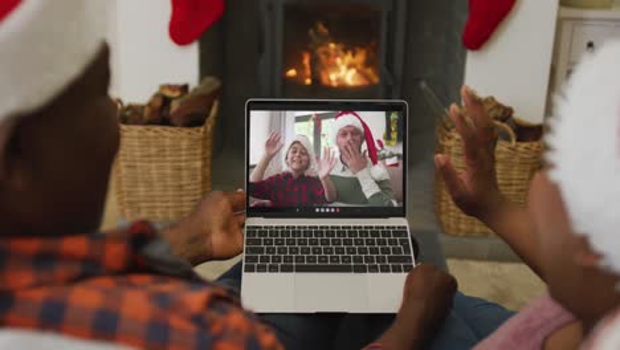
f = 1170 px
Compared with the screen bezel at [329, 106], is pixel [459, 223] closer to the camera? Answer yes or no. no
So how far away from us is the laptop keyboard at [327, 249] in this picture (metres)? 1.916 metres
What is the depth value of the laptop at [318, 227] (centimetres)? 197.4 centimetres
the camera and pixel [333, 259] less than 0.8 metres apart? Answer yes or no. no
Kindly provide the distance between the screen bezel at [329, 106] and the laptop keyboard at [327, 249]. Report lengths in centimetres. 26.0 centimetres
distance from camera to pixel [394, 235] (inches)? 76.8 inches
